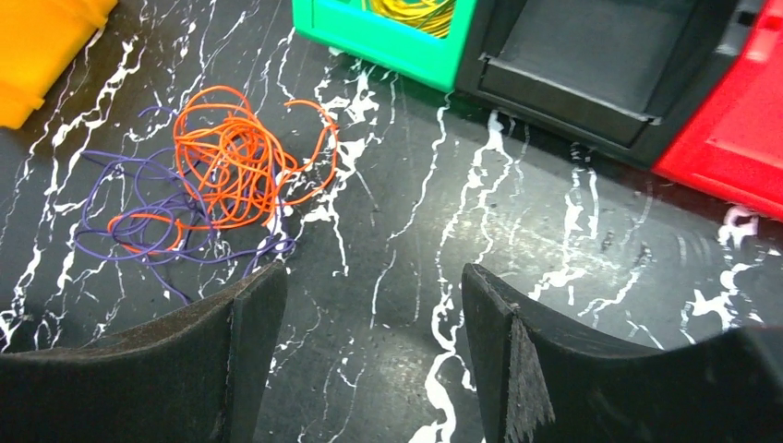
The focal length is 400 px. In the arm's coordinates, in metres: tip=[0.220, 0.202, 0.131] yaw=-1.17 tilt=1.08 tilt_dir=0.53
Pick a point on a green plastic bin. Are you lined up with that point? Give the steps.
Green plastic bin: at (332, 22)
Spot straight below the gripper: (418, 286)
Offset right in the picture ≈ -0.046 m
Offset up in the picture ≈ 0.168 m
Picture right, in the arm's axes = (cos(yaw), sin(yaw)) = (cos(-1.17), sin(-1.17)) = (0.390, -0.921)
Picture up, in the arm's axes = (-sin(yaw), cos(yaw)) = (0.921, 0.390)
Move = offset right * picture right + offset up * picture up = -0.046 * (0.390, -0.921) + 0.168 * (0.921, 0.390) = (0.137, 0.108) m
Target = tip + move = (0.220, 0.202) + (0.137, 0.108) = (0.357, 0.310) m
Length of the move = sqrt(0.137^2 + 0.108^2) = 0.174 m
Lined up (within 0.02 m)? 0.174 >= 0.02, so no
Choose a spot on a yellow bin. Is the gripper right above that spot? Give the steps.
Yellow bin: at (47, 27)
Spot straight below the gripper: (418, 286)
Offset right in the picture ≈ -0.290 m
Offset up in the picture ≈ 0.208 m
Picture right, in the arm's axes = (cos(yaw), sin(yaw)) = (cos(-1.17), sin(-1.17)) = (0.390, -0.921)
Picture up, in the arm's axes = (-sin(yaw), cos(yaw)) = (0.921, 0.390)
Move = offset right * picture right + offset up * picture up = -0.290 * (0.390, -0.921) + 0.208 * (0.921, 0.390) = (0.078, 0.348) m
Target = tip + move = (0.220, 0.202) + (0.078, 0.348) = (0.298, 0.550) m
Length of the move = sqrt(0.078^2 + 0.348^2) = 0.357 m
Lined up (within 0.02 m)? 0.357 >= 0.02, so no
